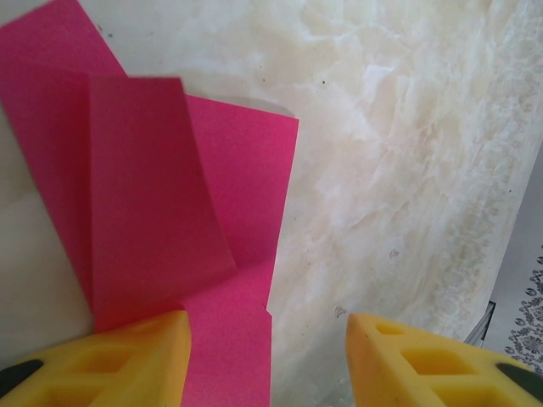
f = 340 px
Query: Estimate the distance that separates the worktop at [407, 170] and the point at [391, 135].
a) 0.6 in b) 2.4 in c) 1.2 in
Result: c)
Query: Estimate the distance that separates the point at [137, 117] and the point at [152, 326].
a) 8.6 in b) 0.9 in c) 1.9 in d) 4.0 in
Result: c)
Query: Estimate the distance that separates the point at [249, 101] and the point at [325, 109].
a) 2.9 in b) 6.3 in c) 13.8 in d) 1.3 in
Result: d)
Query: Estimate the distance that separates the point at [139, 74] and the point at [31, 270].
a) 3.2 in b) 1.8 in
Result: b)
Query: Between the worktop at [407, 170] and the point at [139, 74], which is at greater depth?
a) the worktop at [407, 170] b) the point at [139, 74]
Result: a)
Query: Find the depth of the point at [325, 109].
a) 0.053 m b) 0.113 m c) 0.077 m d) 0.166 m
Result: b)
